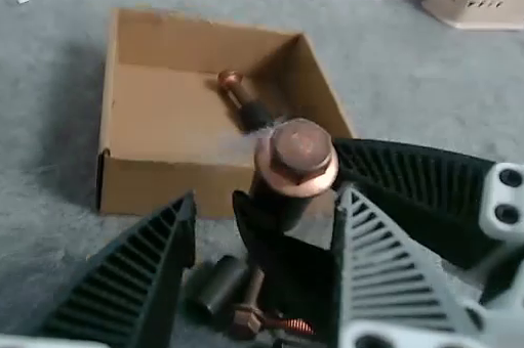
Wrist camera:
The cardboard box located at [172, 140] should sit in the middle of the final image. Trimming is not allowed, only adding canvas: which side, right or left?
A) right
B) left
B) left
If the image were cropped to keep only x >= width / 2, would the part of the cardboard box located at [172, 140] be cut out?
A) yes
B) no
A) yes
